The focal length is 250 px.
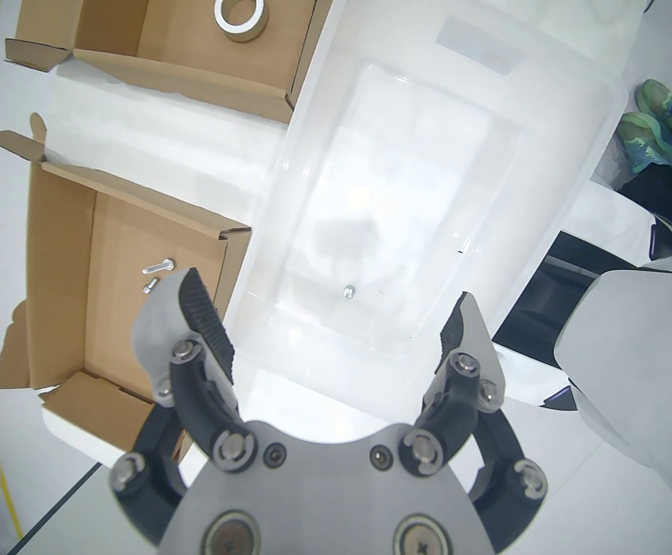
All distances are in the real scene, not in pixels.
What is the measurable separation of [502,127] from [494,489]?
295 millimetres

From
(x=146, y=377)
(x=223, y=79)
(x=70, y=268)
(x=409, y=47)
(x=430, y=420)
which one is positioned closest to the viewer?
(x=430, y=420)

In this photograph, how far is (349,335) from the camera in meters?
0.30

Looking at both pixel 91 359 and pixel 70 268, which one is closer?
pixel 70 268

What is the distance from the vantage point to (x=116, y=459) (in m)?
0.41

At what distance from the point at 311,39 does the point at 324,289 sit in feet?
0.77

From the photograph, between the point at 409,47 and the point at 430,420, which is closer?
the point at 430,420

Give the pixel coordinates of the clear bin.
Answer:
(420, 173)

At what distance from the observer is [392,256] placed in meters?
0.27

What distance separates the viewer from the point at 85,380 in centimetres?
35.0

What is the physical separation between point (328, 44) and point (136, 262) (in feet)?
1.04

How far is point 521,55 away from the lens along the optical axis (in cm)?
21.5

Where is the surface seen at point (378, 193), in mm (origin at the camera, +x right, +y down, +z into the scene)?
(53, -90, 260)

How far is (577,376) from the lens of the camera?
0.28 metres

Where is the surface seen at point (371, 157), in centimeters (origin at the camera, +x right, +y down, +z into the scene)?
(4.5, -12.5, 25.2)

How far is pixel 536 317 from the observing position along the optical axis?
24.37 inches

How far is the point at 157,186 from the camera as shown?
287 mm

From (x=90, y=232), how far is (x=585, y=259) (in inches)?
38.12
